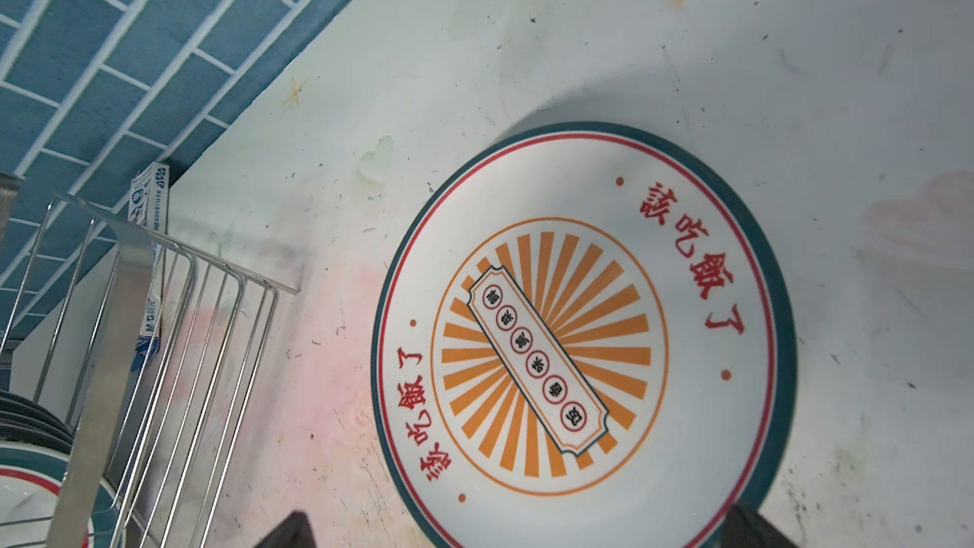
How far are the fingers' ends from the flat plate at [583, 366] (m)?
Approximately 0.087 metres.
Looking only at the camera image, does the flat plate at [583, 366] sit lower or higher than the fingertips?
Higher.
